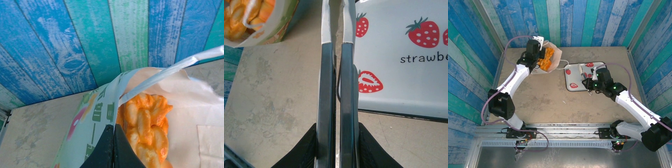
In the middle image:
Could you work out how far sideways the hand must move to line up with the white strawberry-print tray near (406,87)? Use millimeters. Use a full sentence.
Relative to the jaws, the side-to-side position of the white strawberry-print tray near (406,87) is 119 mm to the right.
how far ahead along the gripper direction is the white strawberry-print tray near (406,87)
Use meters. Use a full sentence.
Depth-wise, along the approach, the white strawberry-print tray near (406,87) lies in front of the fingers by 0.139 m.
